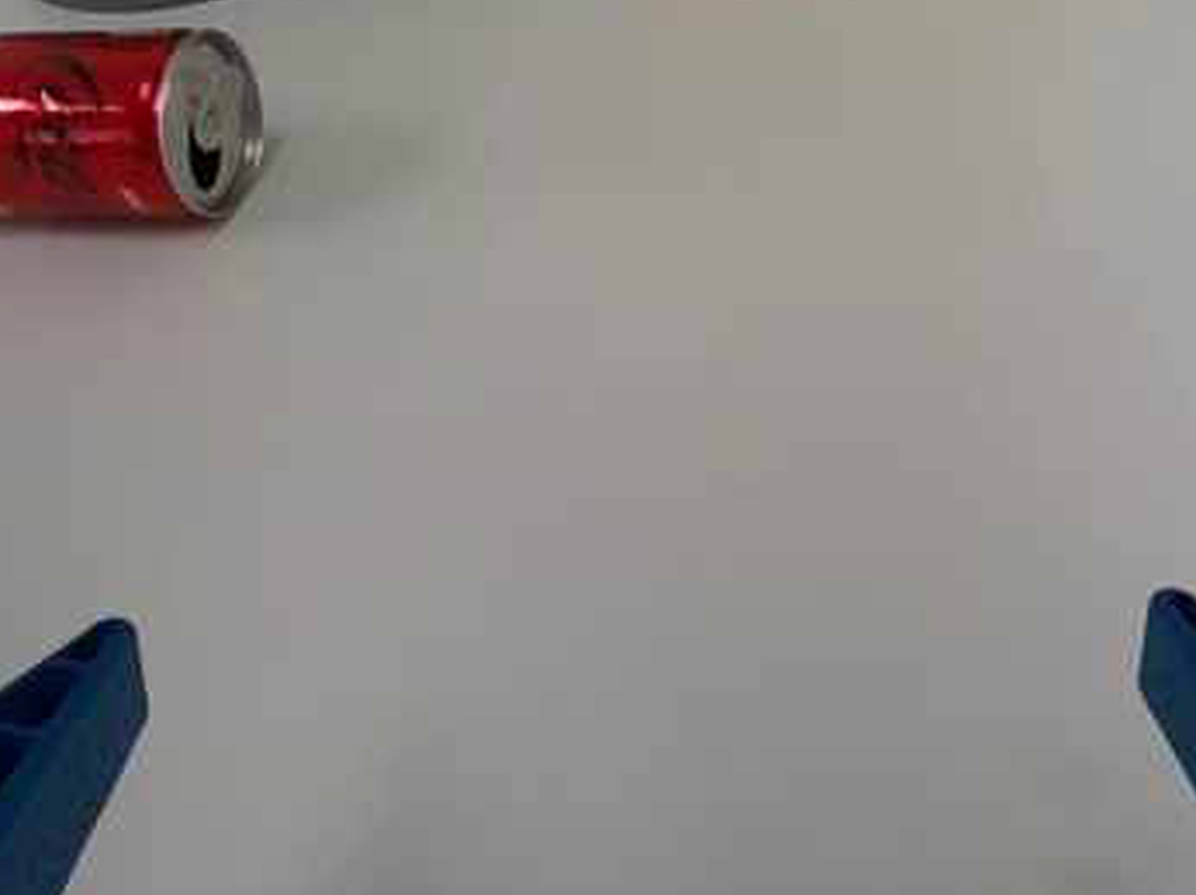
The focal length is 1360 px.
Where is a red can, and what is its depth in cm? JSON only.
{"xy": [157, 122], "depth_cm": 35.5}
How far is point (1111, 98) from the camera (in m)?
0.384
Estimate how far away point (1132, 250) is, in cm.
32.8
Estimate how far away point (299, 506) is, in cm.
29.1
